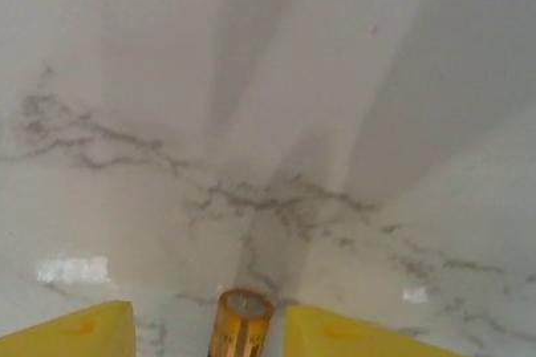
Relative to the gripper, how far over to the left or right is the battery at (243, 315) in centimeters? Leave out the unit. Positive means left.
-0.6
